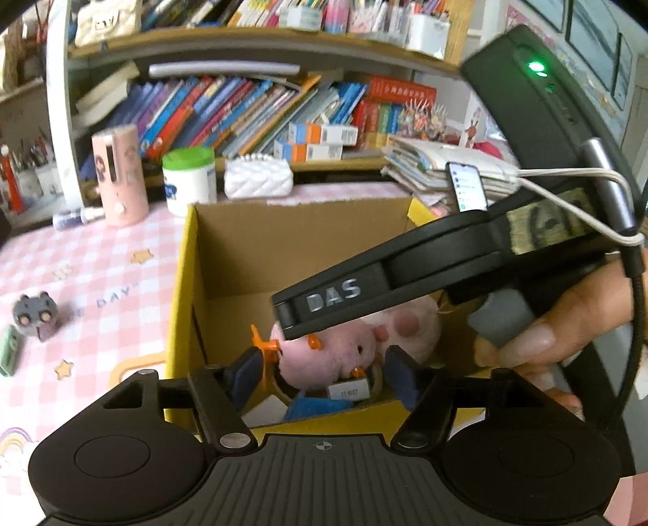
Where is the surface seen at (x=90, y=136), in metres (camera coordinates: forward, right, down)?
(0.427, -0.483, -0.293)

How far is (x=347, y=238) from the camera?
1.077 ft

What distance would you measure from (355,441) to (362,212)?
0.28m

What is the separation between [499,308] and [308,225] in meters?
0.22

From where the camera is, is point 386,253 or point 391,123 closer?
point 386,253

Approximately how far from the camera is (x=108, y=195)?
39.0 cm

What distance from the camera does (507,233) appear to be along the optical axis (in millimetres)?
88

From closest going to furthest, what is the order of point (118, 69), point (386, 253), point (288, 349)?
point (386, 253) < point (288, 349) < point (118, 69)

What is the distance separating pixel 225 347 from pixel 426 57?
71.5 centimetres

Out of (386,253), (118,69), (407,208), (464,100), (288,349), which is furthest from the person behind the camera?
(464,100)

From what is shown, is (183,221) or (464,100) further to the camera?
(464,100)

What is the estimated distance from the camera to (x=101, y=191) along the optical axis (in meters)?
0.39

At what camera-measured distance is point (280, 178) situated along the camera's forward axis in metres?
0.52

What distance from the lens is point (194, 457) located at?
5.1 cm

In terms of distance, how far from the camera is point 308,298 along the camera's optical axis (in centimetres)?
11.0

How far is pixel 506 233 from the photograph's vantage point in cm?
8.9

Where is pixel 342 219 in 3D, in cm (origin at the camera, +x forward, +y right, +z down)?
(31.2, 1.7, -6.3)

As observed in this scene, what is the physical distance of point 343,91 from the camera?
2.016 feet

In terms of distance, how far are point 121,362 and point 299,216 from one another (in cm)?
23.6

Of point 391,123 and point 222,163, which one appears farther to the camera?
point 391,123

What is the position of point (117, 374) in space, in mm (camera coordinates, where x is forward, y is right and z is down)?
(234, -203, 92)

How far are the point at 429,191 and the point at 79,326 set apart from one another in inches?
23.96

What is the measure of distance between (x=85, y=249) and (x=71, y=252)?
0.03 metres
